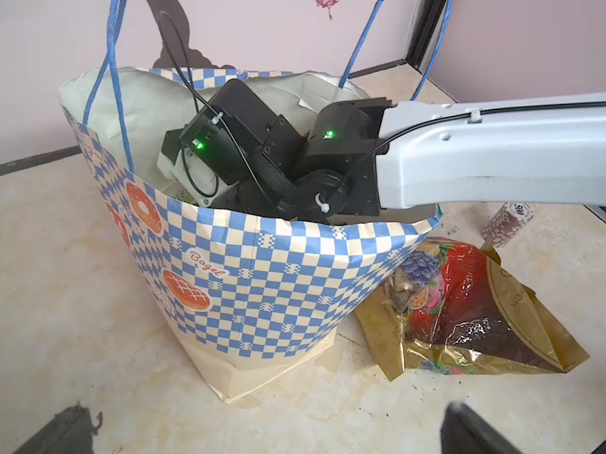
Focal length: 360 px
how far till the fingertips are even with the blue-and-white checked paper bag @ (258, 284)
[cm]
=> 15.7 cm
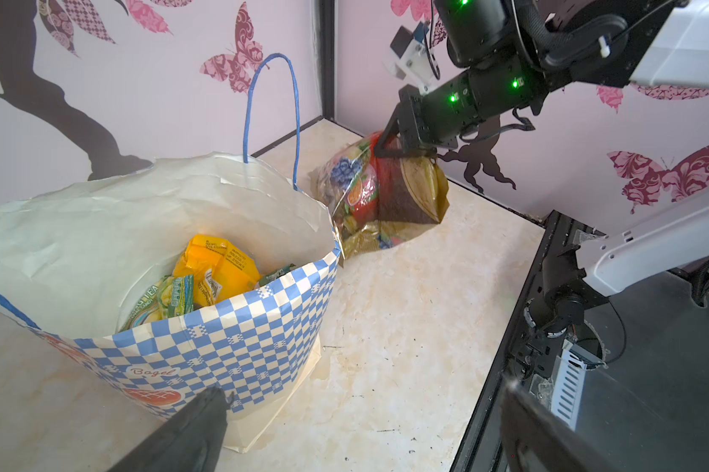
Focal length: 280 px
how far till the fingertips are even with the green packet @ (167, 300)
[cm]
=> 26.6 cm
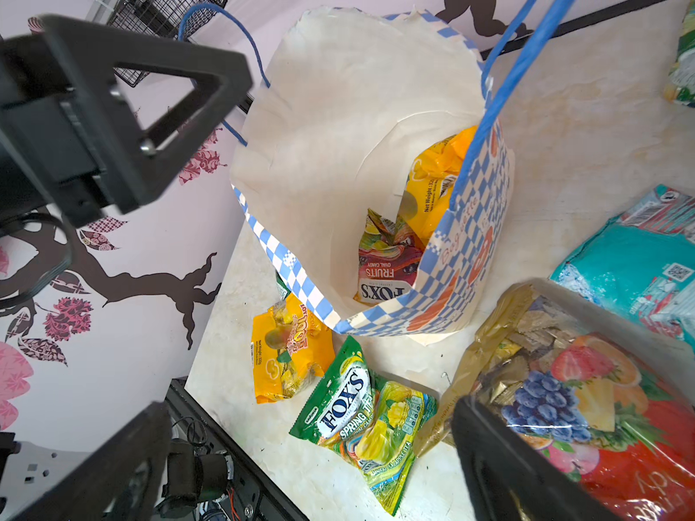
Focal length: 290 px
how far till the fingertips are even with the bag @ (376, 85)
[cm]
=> 38.2 cm
